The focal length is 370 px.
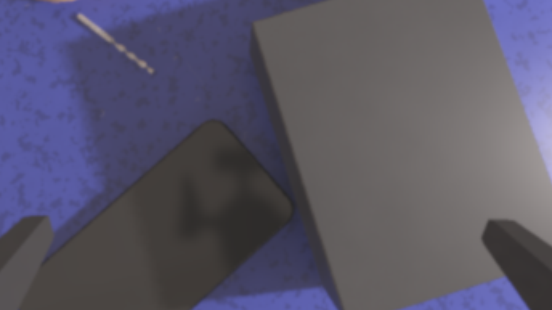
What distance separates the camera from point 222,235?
204 mm

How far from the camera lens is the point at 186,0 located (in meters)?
0.21

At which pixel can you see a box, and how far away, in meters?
(401, 138), 0.171 meters

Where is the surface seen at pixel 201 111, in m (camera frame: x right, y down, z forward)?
(-0.044, -0.025, 0.212)

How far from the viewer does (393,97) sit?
0.562 feet

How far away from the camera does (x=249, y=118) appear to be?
0.21m

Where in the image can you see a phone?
(154, 254)

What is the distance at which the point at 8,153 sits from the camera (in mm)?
200

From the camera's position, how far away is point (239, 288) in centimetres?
21.3

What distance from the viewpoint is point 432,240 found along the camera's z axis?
6.78 inches

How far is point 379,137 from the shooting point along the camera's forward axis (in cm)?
17.1

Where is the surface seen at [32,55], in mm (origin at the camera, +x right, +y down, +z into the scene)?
(-144, -58, 202)
